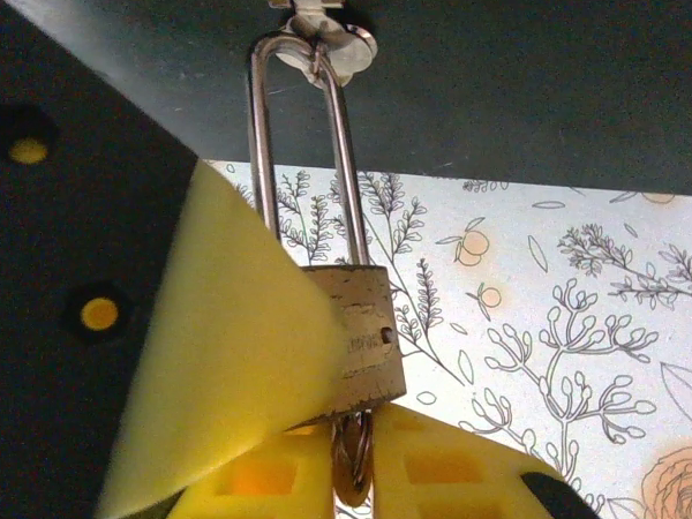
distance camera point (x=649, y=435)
0.141 m

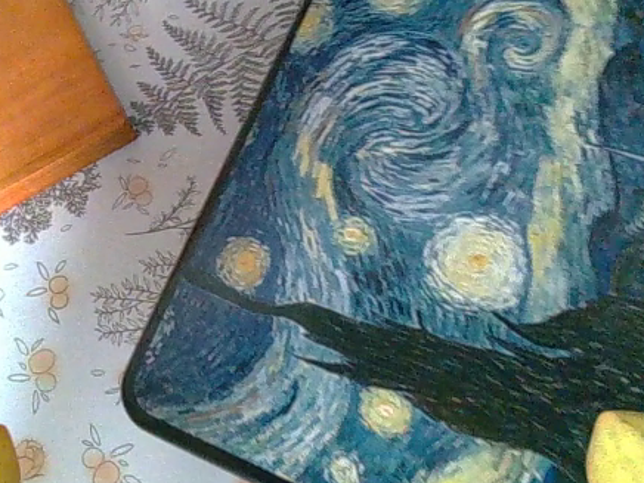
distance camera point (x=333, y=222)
0.187 m

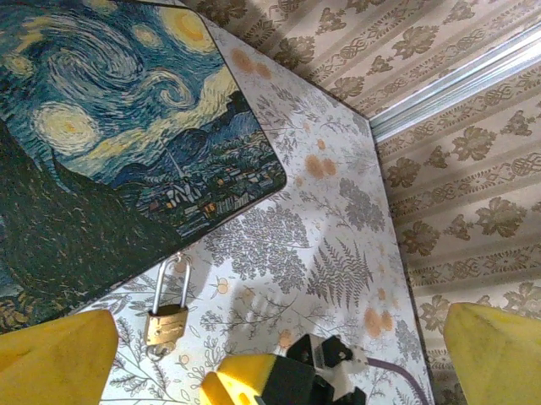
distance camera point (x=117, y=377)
0.230 m

